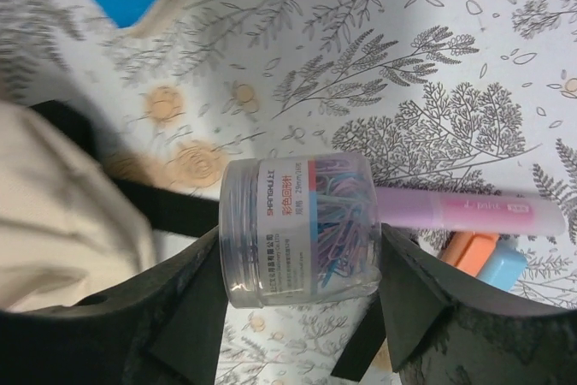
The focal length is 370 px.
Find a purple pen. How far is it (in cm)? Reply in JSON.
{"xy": [470, 214], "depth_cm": 20.9}
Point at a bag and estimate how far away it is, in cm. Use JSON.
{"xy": [26, 205], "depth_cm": 17.3}
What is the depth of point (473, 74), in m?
0.193
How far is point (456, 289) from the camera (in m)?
0.079
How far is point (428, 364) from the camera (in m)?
0.083
